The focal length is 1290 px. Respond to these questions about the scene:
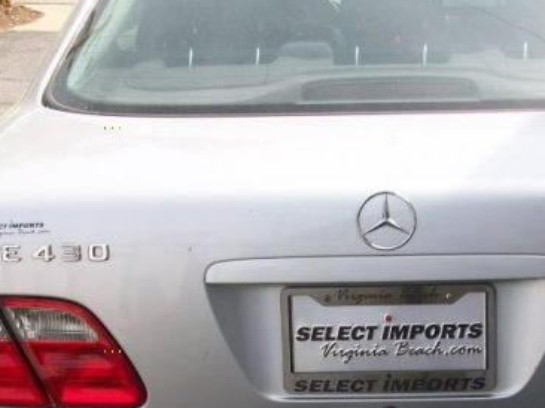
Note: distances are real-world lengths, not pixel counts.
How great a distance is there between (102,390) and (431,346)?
622 mm

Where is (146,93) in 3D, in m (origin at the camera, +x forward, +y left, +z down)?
(3.01, 0.29, -0.25)

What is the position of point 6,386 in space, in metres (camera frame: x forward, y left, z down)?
(2.49, 0.50, 0.35)

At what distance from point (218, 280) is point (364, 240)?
27cm

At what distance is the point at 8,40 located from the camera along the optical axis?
12.3 m

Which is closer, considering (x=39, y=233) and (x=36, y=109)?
(x=39, y=233)

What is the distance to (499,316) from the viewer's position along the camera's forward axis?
2.29m

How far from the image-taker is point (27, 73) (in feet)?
35.6

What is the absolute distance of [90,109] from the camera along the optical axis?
9.88 feet

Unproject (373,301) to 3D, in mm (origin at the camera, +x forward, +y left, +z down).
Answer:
(2298, -180, 175)

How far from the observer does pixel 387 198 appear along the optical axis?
231cm

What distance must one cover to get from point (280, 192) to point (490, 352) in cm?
48

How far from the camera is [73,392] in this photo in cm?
244

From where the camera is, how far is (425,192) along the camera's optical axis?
7.58 feet

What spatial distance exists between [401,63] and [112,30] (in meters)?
0.77

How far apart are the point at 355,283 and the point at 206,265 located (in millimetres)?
272

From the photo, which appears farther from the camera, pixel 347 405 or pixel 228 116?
pixel 228 116

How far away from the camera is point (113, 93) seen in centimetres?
306

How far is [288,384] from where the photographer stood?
2367mm

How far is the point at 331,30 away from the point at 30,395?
46.7 inches

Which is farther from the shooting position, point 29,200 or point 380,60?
point 380,60
